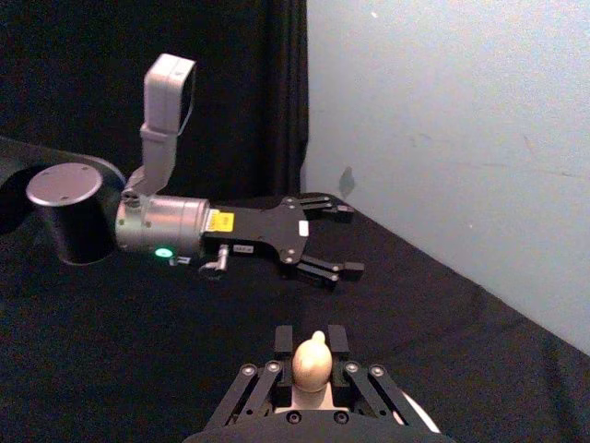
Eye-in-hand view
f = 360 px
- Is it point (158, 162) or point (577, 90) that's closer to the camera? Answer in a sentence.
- That's point (158, 162).
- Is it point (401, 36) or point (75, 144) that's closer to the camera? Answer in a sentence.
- That's point (401, 36).
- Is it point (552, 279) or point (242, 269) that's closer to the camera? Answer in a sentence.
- That's point (552, 279).
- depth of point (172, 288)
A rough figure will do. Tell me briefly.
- Depth: 476 millimeters.
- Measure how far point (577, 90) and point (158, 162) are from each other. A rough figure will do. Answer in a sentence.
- My estimate is 416 millimeters.
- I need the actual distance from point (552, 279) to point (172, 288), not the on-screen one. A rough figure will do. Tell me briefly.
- About 463 millimeters apart.
